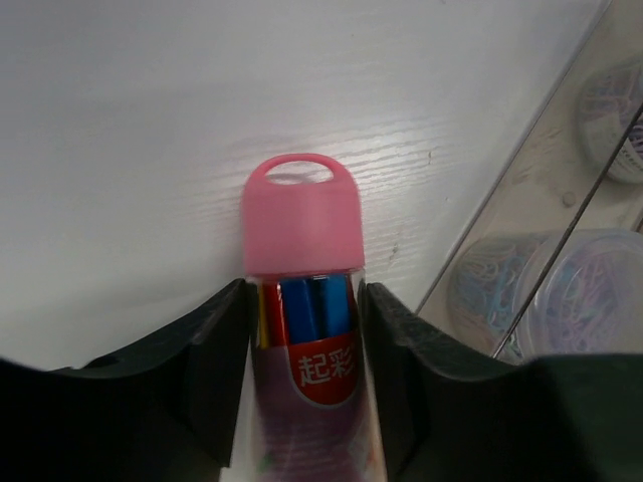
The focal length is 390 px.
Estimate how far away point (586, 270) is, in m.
0.125
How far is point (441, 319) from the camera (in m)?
0.171
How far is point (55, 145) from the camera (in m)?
0.141
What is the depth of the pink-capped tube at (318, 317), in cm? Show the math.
Actual size: about 3.4 cm
Edge pixels: (255, 321), (359, 316)
Size in pixels = sqrt((359 - 255)^2 + (321 - 316)^2) = 104 px
Depth = focal length * actual size / size in pixels = 390 * 3.4 / 104 = 12.8 cm
